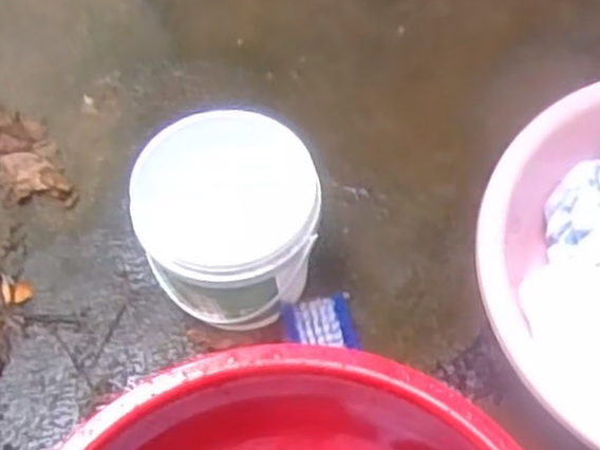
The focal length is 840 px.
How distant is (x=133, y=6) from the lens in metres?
0.823

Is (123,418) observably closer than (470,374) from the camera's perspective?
Yes

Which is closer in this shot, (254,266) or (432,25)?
(254,266)

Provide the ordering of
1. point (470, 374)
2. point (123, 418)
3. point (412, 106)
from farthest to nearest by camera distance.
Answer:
point (412, 106) > point (470, 374) > point (123, 418)

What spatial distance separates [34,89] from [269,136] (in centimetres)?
28.8

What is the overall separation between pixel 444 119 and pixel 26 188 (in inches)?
14.42

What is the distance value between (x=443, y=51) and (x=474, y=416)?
15.74 inches

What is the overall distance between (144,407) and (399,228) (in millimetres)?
279

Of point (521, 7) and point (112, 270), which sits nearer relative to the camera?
point (112, 270)

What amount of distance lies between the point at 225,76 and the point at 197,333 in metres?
0.251

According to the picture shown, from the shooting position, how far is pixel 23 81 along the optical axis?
78.0 cm

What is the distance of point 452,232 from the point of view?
698 mm

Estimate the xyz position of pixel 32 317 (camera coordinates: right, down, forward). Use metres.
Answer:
(-0.212, 0.074, 0.668)

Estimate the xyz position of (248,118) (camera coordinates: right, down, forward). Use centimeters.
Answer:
(-3.5, -7.2, 59.9)

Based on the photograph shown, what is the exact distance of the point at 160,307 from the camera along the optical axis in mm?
669

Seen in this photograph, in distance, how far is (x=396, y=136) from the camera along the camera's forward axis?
2.474ft

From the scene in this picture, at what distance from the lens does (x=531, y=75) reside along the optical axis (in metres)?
0.773

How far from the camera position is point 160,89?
774 mm

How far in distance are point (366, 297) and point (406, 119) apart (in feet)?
0.598

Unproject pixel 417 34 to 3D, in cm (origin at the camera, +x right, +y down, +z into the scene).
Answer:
(11.0, -17.4, 80.6)

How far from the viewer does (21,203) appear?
72.2cm

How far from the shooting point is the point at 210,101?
766 mm

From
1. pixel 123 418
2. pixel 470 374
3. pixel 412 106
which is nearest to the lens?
pixel 123 418
